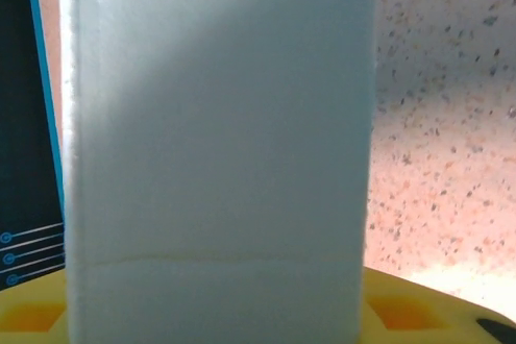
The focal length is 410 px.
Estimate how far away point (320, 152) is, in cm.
5.4
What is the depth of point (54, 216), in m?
0.738
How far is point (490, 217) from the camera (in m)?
0.156
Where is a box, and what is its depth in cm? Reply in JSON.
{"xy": [215, 109], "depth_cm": 5.3}
